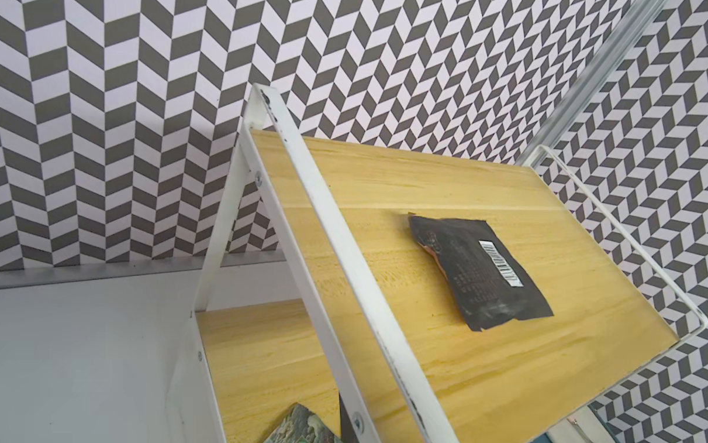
Can you tell me whether pixel (x=591, y=352) or pixel (x=320, y=330) is closer to the camera?
pixel (x=320, y=330)
What's the depth to pixel (x=504, y=436)? (in millimeters) Number only.
163
Estimate the distance from the camera to pixel (x=642, y=205). (in millimeters) Number only.
658
Compute the depth of pixel (x=326, y=390) in camera coordinates. (in millimeters) Number only.
321
Can you tell how far pixel (x=44, y=329) is from the camera? (in millimeters) Number only.
418
What is the distance between the camera and pixel (x=660, y=38)? (in millimeters) Number only.
624
Give an estimate of the distance between pixel (x=504, y=436) and pixel (x=320, y=330). (in millimeters) Number only.
90
From pixel (x=660, y=38), how far is pixel (x=326, y=390)? (in millimeters) Number only.
730
